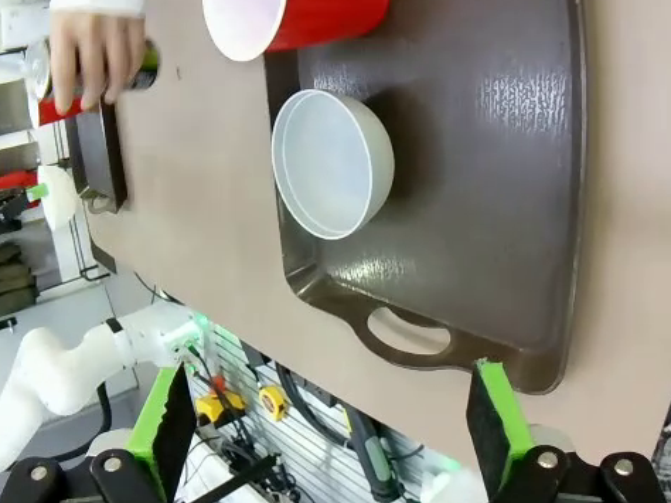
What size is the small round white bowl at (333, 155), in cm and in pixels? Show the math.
True size ≈ 11.1 cm
Opposite edges: (333, 94), (333, 240)
Apparent size = 240 − 94 = 146 px
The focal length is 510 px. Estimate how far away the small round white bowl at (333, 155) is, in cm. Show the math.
Depth = focal length × true size ÷ apparent size = 510 × 11.1 ÷ 146 = 38.8 cm
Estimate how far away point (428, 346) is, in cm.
40.8
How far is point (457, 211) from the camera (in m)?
0.359
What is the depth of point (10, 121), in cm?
369.9
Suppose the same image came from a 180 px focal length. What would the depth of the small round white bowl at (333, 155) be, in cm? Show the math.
Depth = focal length × true size ÷ apparent size = 180 × 11.1 ÷ 146 = 13.7 cm
